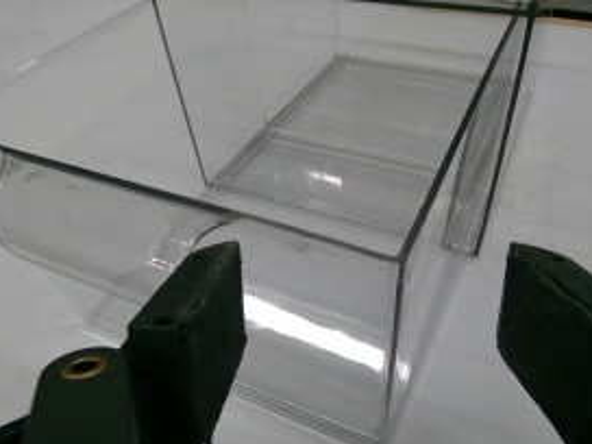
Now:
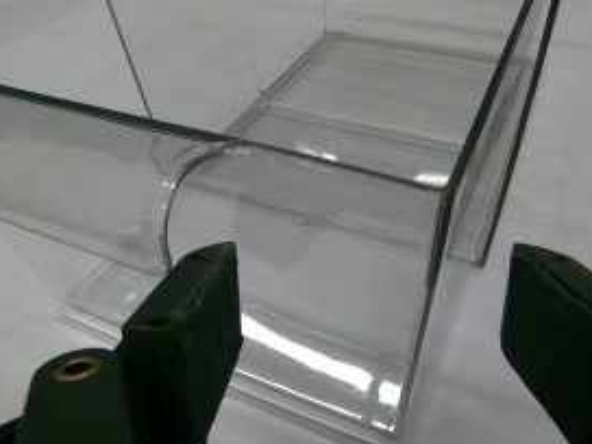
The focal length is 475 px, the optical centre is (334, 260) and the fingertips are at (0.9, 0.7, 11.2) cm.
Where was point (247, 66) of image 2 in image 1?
[254, 95]
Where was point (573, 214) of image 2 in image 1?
[556, 214]
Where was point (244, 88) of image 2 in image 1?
[251, 117]
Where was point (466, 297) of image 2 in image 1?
[461, 280]
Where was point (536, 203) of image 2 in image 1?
[524, 205]
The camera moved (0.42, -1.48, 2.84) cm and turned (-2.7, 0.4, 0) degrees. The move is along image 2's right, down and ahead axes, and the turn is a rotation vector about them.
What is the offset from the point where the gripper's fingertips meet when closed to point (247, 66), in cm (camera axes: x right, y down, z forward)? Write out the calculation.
Match in image 1: (254, 95)
Lens distortion: small
Corrected for the turn = (254, 95) rotated by (2.7, -0.4, 0) degrees = (249, 69)
Disparity in y = 69 − 66 = 3 px, too small to triangulate
Depth by eye ≈ 27.0 cm
Right of the camera = (x − centre x) × depth ÷ focal length = (247 − 334) × 27.0 ÷ 475 = -4.9 cm
Down from the camera = (y − centre y) × depth ÷ focal length = (66 − 260) × 27.0 ÷ 475 = -11.0 cm
Offset = (right, down, depth) − fingertips = (-4.9, -11.0, 27.0) − (0.9, 0.7, 11.2) = (-5.8, -11.7, 15.8) cm
Between the fingers? no
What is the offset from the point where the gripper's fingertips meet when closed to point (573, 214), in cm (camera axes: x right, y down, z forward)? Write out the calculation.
Match in image 1: (556, 214)
Lens distortion: small
Corrected for the turn = (556, 214) rotated by (2.7, -0.4, 0) degrees = (553, 191)
Disparity in y = 191 − 214 = -23 px
Pixels from centre = 191 − 260 = -69 px
Depth = (focal length × move down − pixels from centre × move ahead) ÷ disparity = (475 × (-1.48) − (-69) × 2.84) ÷ (-23) = (-703 − (-195.96)) ÷ (-23) = -507.04 ÷ (-23) = 22.0 cm
Right of the camera = (x − centre x) × depth ÷ focal length = (573 − 334) × 22.0 ÷ 475 = 11.1 cm
Down from the camera = (y − centre y) × depth ÷ focal length = (214 − 260) × 22.0 ÷ 475 = -2.1 cm
Offset = (right, down, depth) − fingertips = (11.1, -2.1, 22.0) − (0.9, 0.7, 11.2) = (10.2, -2.8, 10.8) cm
Between the fingers? no
